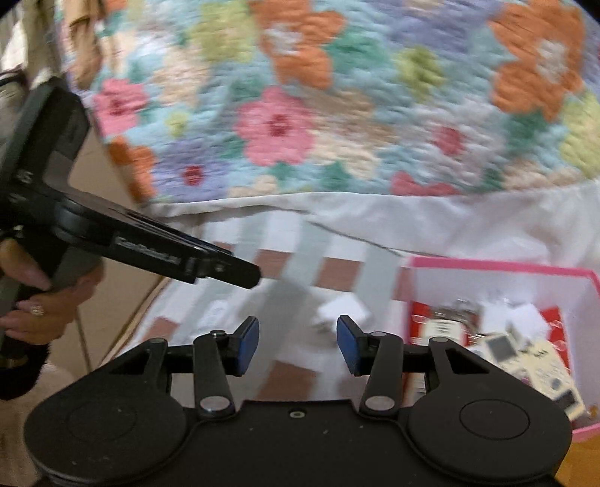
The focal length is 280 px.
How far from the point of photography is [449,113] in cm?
25.4

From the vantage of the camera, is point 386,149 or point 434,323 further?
point 386,149

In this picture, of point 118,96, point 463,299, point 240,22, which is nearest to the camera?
point 463,299

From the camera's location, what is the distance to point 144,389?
57 mm

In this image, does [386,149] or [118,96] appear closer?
[386,149]

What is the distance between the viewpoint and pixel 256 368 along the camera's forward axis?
369 millimetres

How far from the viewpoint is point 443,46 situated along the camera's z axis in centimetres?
19.6

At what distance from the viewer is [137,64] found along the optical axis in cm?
41.1

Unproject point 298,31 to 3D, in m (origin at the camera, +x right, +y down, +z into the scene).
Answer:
(0.004, -0.306, 0.284)

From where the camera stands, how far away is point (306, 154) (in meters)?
0.46

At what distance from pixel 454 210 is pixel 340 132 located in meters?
0.21

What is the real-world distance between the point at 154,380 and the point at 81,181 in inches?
19.41

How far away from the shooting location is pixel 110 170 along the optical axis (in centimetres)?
42.7

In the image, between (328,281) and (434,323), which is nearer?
(434,323)

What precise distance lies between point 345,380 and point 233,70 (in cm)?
52.8

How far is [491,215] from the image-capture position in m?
0.34

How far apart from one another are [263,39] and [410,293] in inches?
17.42

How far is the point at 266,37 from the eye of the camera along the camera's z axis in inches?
12.61

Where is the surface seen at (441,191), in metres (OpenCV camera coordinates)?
(0.207, -0.096, 0.352)

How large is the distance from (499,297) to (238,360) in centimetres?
34.9

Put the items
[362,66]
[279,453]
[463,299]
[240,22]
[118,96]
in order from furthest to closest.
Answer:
[118,96] > [240,22] > [463,299] > [362,66] > [279,453]

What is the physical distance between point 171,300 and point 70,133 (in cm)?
42.4

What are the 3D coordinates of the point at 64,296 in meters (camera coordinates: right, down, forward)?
(-0.150, 0.024, 0.134)
